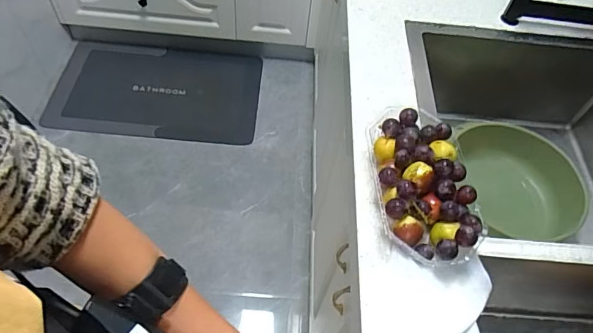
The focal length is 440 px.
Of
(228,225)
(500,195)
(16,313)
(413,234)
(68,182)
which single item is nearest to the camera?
(16,313)

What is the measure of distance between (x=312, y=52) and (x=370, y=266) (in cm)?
141.7

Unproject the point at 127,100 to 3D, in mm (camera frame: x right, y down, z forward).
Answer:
(-651, -255, 1701)

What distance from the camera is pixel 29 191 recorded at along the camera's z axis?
30.6 cm

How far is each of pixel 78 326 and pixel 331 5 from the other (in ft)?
4.919

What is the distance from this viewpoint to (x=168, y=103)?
67.72 inches

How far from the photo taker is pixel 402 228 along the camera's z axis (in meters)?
0.490

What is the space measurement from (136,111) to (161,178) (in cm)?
32.8

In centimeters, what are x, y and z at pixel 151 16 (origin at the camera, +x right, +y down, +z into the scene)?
(-55.3, -57.4, 168.9)

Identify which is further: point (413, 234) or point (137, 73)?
point (137, 73)

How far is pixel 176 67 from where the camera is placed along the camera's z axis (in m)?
1.808

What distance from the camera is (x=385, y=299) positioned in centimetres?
47.5

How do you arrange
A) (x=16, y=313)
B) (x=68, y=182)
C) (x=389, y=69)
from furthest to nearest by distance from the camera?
(x=389, y=69), (x=68, y=182), (x=16, y=313)

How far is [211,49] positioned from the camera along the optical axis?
5.899ft

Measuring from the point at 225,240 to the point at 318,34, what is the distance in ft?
2.877

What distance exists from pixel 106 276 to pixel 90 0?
1.557 m

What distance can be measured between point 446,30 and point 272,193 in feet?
2.993

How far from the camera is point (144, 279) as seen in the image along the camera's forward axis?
1.241 ft

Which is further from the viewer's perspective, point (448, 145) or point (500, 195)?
point (500, 195)

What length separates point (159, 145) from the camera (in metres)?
1.603

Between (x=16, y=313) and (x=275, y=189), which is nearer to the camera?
(x=16, y=313)

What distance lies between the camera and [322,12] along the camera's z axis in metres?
1.668

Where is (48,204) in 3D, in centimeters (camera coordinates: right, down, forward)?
(-17.9, 2.7, 31.9)
